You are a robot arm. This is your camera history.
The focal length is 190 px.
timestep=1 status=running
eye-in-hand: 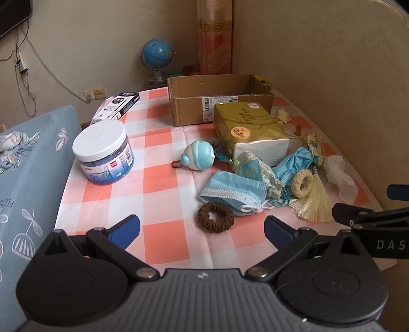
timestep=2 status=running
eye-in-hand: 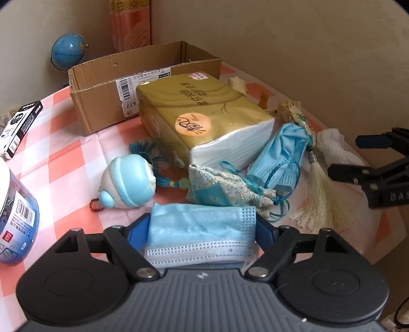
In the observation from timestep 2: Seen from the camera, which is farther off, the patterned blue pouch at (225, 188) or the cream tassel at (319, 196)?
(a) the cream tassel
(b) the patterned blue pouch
a

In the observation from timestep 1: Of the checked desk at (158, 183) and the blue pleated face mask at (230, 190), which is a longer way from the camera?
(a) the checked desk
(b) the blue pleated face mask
a

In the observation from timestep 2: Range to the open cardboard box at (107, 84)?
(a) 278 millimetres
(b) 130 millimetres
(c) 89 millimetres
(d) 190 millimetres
d

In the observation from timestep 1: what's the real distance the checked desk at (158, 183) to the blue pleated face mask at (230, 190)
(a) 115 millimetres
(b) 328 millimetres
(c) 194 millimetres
a

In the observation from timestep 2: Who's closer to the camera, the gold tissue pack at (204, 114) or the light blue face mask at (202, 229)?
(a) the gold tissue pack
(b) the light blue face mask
b

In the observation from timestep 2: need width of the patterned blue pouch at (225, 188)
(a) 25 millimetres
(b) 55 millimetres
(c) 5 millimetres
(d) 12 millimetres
a

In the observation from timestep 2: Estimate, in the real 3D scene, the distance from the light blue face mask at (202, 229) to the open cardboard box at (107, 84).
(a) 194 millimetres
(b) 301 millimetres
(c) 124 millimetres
a

